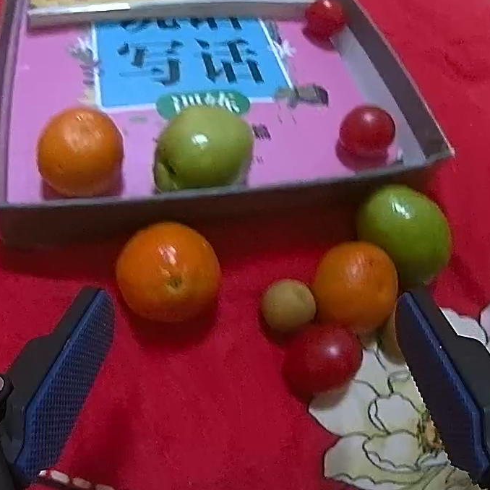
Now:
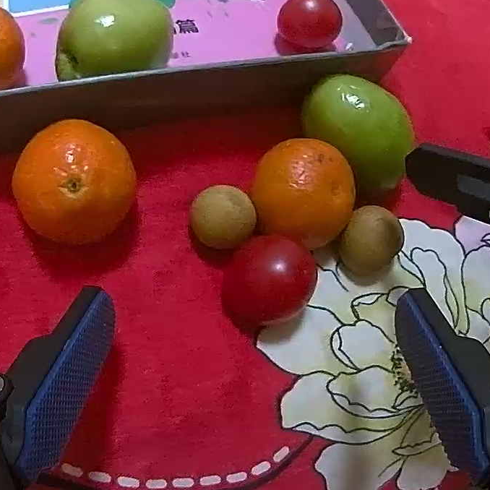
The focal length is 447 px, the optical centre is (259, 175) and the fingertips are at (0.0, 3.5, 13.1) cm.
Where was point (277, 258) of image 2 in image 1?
[331, 342]
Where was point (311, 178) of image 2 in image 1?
[362, 278]
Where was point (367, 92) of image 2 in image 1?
[413, 202]
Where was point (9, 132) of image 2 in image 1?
[110, 226]
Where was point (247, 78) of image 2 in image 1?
[314, 191]
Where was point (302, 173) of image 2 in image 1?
[355, 274]
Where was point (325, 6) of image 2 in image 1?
[381, 119]
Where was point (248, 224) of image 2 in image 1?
[309, 314]
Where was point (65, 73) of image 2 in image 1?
[163, 181]
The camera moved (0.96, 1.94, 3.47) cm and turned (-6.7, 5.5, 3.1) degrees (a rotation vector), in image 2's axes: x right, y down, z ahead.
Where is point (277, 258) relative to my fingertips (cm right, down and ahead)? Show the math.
In image 1: (331, 342)
Lens distortion: too large to triangulate
Depth ≈ 14.2 cm
Right of the camera = (x - centre x) · depth / focal length = (277 - 259) · 14.2 / 447 = 0.6 cm
Down from the camera = (y - centre y) · depth / focal length = (258 - 175) · 14.2 / 447 = 2.6 cm
From the fingertips = (right, down, depth) - fingertips = (0.6, 2.6, 14.2) - (0.0, 3.5, 13.1) = (0.6, -0.9, 1.1) cm
Would closing now pinch that exact spot? maybe
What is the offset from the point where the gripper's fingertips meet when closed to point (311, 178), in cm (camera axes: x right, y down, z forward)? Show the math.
In image 1: (362, 278)
Lens distortion: too large to triangulate
Depth ≈ 15.6 cm
Right of the camera = (x - centre x) · depth / focal length = (311 - 259) · 15.6 / 447 = 1.8 cm
Down from the camera = (y - centre y) · depth / focal length = (178 - 175) · 15.6 / 447 = 0.1 cm
From the fingertips = (right, down, depth) - fingertips = (1.8, 0.1, 15.6) - (0.0, 3.5, 13.1) = (1.8, -3.4, 2.5) cm
Would closing now pinch that exact spot? no
